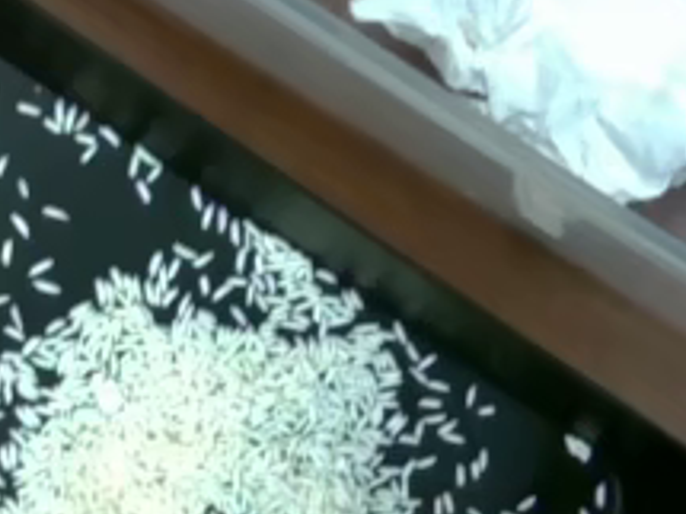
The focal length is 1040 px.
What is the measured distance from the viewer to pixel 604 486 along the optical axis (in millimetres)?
312

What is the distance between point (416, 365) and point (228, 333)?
5.4cm

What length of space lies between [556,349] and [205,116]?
123 mm

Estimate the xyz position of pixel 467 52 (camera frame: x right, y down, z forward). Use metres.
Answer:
(0.030, -0.050, 0.260)

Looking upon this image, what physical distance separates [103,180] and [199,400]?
6.3 cm

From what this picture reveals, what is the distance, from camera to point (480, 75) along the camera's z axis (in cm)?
26.3

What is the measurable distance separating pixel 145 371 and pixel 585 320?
0.130 metres

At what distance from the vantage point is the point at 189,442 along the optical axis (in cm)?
27.3

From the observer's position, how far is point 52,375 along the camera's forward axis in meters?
0.262

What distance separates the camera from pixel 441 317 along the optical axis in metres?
0.286

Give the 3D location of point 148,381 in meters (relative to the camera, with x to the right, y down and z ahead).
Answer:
(-0.052, 0.033, 0.270)

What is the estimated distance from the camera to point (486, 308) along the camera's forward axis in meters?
0.301

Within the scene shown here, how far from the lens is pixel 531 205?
0.868ft

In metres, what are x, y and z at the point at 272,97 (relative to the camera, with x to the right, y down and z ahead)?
(-0.020, -0.043, 0.281)

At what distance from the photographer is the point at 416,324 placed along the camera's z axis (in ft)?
0.955

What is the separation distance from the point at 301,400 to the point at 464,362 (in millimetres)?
48

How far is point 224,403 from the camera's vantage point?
276 mm
